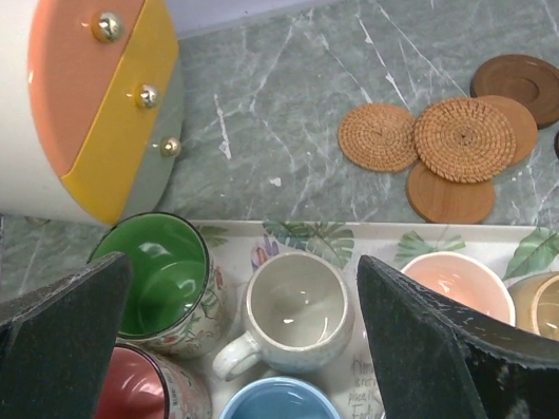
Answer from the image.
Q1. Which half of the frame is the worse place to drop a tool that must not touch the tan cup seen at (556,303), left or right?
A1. right

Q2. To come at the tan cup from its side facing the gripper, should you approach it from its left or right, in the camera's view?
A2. left

